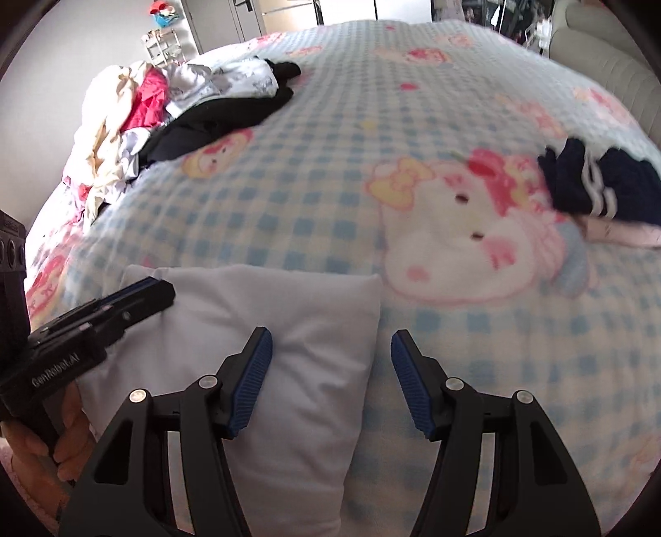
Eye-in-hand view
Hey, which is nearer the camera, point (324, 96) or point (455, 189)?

Point (455, 189).

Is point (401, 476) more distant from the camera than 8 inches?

No.

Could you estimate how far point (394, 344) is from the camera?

4.3 inches.

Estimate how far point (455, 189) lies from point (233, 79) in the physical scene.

19.1 inches.

